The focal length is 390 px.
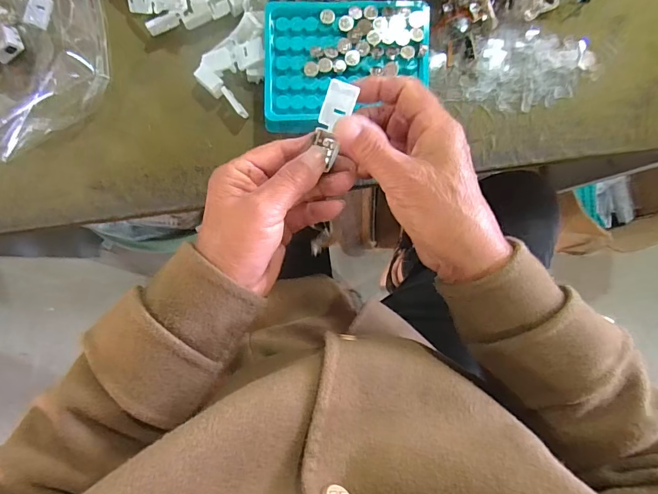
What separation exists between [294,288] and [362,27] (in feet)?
0.85

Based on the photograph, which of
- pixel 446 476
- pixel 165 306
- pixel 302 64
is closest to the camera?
pixel 446 476

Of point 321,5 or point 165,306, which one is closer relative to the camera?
point 165,306

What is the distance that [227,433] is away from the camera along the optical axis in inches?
7.29

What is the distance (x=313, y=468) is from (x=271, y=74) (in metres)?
0.28

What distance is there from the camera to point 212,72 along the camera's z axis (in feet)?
1.09

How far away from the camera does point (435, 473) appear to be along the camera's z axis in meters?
0.18

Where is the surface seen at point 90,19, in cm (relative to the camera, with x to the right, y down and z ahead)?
(-19.4, -18.3, 31.9)

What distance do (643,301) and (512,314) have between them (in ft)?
3.69

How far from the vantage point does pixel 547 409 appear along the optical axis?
25.8 centimetres

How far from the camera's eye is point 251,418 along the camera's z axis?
195 mm

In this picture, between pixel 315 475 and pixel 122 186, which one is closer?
pixel 315 475

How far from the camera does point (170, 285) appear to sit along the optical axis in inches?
9.40

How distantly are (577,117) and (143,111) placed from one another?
0.38 metres

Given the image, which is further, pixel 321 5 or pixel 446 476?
pixel 321 5

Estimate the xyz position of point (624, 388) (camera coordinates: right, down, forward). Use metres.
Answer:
(0.184, 0.090, 0.255)

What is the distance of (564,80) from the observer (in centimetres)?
36.7

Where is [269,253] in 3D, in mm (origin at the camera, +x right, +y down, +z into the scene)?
(-38, 5, 249)

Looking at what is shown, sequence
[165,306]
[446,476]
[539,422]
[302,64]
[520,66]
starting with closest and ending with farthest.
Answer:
[446,476], [165,306], [539,422], [302,64], [520,66]

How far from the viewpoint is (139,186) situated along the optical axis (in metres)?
0.34

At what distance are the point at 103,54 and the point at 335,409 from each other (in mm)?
338

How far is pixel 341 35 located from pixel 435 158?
0.487ft

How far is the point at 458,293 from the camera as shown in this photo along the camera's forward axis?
26.4 centimetres
